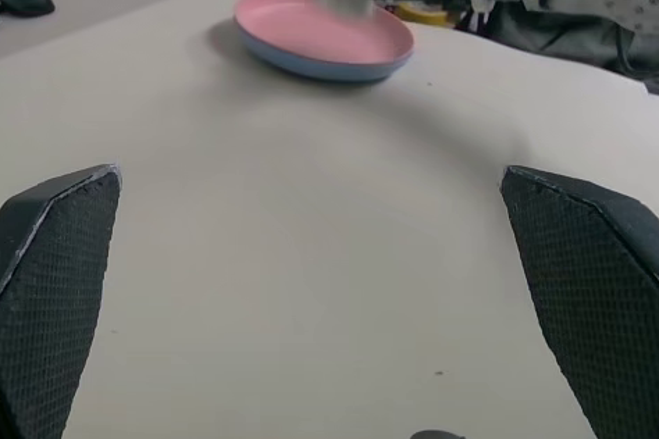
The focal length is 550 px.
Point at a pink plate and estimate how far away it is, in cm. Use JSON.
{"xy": [351, 46], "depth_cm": 58.4}
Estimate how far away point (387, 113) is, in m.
0.466
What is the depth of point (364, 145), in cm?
41.6
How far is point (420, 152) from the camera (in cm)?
41.8
